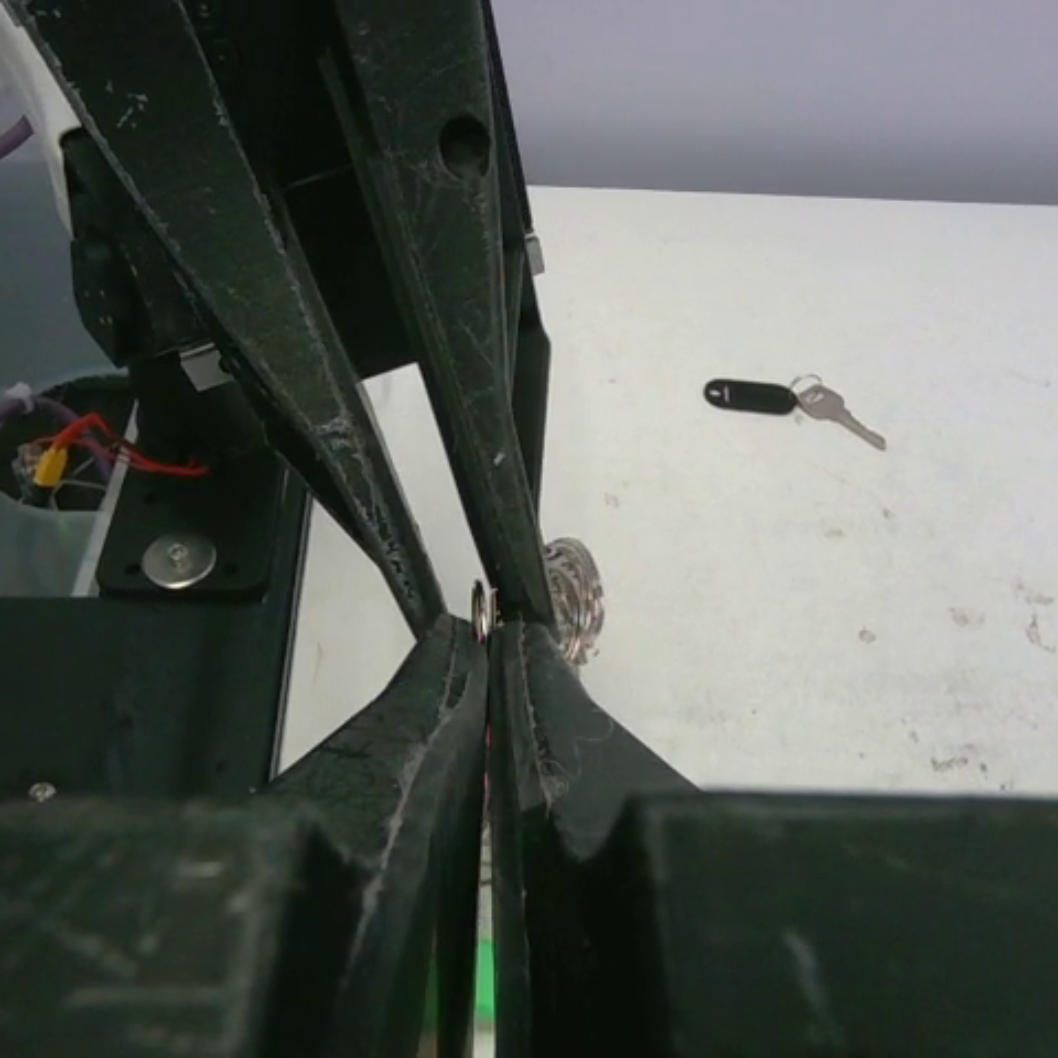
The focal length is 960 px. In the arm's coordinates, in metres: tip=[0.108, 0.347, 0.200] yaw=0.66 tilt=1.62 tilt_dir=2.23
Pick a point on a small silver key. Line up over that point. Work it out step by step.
Small silver key: pixel (821, 402)
Going straight down, the gripper lands at: (461, 1026)
Error right in the image: about 0.180 m
Error up in the image: about 0.304 m
Image right, in the arm's axes = (cos(yaw), sin(yaw)) = (cos(0.66), sin(0.66)) = (0.790, 0.613)
Image up, in the arm's axes = (-sin(yaw), cos(yaw)) = (-0.613, 0.790)
Move = error right * image right + error up * image up = 0.180 * (0.790, 0.613) + 0.304 * (-0.613, 0.790) = (-0.044, 0.351) m
Target = tip + move = (0.108, 0.347) + (-0.044, 0.351) = (0.064, 0.698) m
Length of the move = sqrt((-0.044)^2 + 0.351^2) = 0.354 m
Lined up before the move (within 0.02 m)? 0.354 >= 0.02, so no
